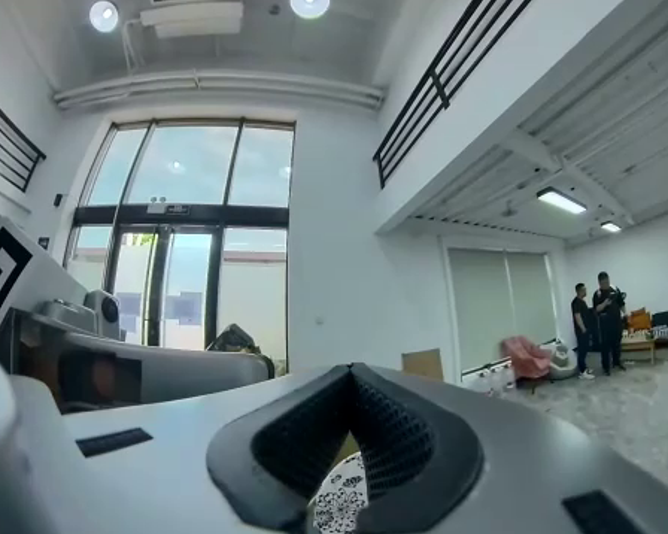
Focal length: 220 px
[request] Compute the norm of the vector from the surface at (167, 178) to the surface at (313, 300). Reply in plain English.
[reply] They're about 2.88 meters apart.
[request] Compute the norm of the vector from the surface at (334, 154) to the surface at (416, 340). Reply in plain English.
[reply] They're about 2.95 meters apart.
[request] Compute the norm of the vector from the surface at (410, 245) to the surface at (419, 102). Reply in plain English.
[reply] They're about 1.87 meters apart.
